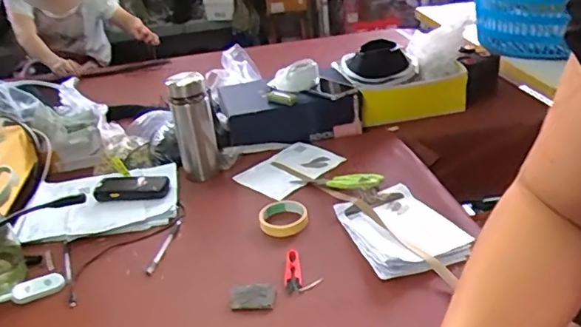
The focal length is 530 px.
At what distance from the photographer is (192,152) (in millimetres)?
1103

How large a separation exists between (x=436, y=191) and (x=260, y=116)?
0.419 m

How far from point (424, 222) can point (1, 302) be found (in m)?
0.697

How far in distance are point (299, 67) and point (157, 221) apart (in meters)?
0.463

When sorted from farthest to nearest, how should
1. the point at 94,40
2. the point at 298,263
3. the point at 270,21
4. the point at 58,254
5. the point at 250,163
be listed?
the point at 270,21 > the point at 94,40 > the point at 250,163 > the point at 58,254 > the point at 298,263

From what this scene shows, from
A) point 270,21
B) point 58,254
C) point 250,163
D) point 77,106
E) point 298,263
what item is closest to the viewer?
point 298,263

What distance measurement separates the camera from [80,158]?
1.261 meters

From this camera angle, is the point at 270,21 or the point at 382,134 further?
the point at 270,21

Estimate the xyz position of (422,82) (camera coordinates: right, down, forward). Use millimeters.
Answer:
(309, -190, 1246)

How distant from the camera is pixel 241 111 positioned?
117.3cm

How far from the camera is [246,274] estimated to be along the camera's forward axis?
35.04 inches

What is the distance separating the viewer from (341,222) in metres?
0.932

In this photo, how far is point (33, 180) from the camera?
3.755 ft

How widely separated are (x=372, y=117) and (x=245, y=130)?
11.47 inches

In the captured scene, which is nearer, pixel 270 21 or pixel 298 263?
pixel 298 263

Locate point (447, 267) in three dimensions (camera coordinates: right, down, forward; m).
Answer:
(0.241, 0.159, 0.815)

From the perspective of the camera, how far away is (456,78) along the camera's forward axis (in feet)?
4.120

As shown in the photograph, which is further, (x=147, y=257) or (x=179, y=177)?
(x=179, y=177)

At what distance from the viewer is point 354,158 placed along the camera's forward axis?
113.2 centimetres

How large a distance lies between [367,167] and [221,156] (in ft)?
1.042

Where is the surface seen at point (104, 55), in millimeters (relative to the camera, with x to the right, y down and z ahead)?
(-808, -471, 2312)

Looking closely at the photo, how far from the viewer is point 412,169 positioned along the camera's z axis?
1.053m

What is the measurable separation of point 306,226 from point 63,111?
73.4 cm
